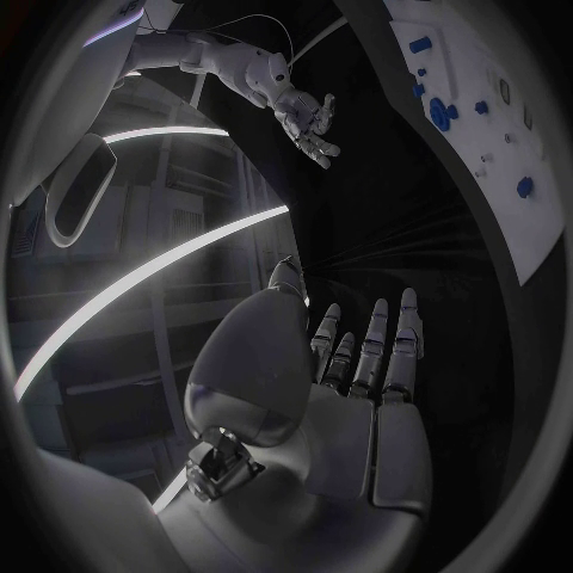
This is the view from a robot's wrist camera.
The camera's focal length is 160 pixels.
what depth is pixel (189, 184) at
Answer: around 2.16 metres
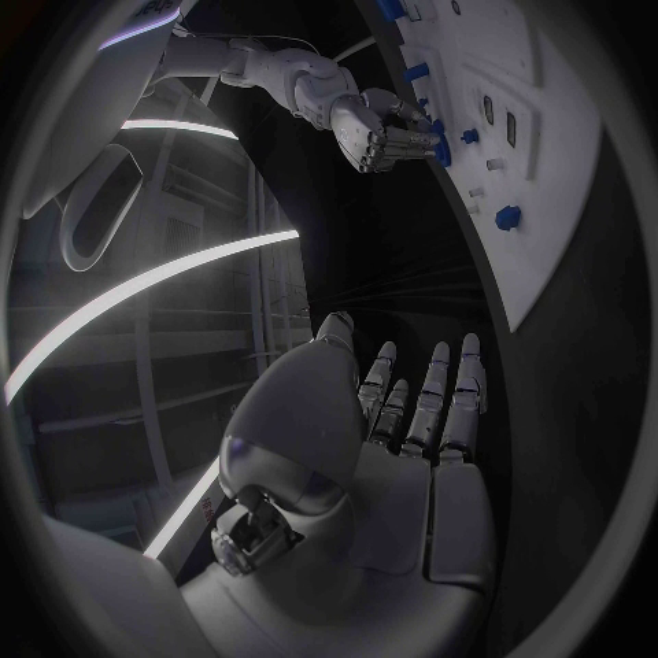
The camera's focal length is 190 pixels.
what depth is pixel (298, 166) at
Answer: around 1.14 metres
